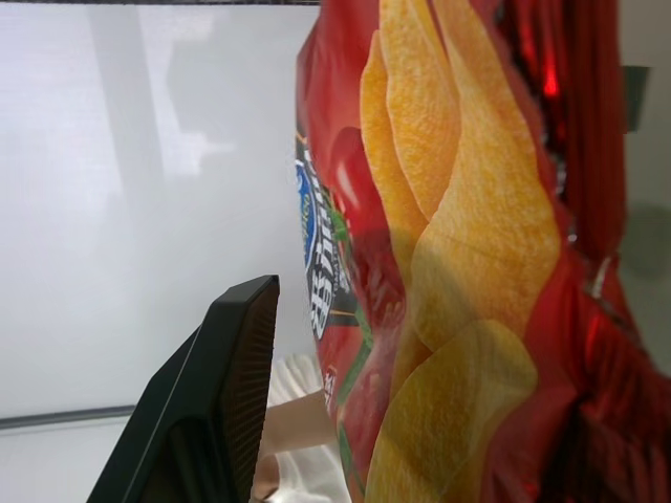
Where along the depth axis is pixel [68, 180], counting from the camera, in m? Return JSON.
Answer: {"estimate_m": 0.789}
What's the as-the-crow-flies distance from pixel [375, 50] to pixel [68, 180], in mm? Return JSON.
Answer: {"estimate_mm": 880}
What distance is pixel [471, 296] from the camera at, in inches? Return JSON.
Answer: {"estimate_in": 2.7}
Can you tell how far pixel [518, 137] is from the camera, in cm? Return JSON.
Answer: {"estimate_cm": 6.4}
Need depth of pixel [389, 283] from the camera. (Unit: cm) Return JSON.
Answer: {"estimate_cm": 9.5}
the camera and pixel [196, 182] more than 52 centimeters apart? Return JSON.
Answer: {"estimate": true}
